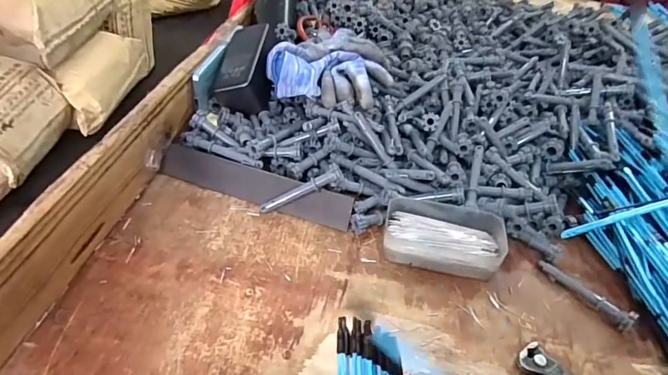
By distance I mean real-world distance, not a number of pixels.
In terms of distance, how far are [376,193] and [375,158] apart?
0.161 feet

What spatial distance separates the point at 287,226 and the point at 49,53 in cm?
158.5

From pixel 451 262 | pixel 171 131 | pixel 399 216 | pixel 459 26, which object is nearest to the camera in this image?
pixel 451 262

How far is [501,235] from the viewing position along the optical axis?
46.4cm

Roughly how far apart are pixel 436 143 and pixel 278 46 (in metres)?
0.24

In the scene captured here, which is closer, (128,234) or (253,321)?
(253,321)

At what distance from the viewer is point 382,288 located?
0.43m

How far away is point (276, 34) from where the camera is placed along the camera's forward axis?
64.8 cm

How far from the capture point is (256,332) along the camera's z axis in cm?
38.6

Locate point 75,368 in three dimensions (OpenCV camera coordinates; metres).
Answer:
(-0.198, 0.139, 0.350)

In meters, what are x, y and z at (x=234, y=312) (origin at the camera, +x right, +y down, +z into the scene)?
(-0.088, 0.109, 0.399)

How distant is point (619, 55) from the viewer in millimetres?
693

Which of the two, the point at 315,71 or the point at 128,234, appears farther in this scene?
the point at 315,71

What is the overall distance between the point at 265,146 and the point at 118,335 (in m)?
0.24

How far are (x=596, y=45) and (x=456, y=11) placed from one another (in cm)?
23.6

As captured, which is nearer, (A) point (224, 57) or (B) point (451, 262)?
(B) point (451, 262)

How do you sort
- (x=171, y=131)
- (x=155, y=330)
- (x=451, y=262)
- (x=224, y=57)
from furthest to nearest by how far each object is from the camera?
1. (x=224, y=57)
2. (x=171, y=131)
3. (x=451, y=262)
4. (x=155, y=330)

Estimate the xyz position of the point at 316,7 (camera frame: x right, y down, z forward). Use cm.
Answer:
(-3.0, -30.5, 77.0)

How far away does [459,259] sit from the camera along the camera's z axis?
0.44m

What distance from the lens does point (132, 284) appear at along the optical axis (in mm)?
410

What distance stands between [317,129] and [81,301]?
29.5 cm

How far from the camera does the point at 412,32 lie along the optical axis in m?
0.73

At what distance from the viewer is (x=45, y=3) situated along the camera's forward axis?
172.9 centimetres
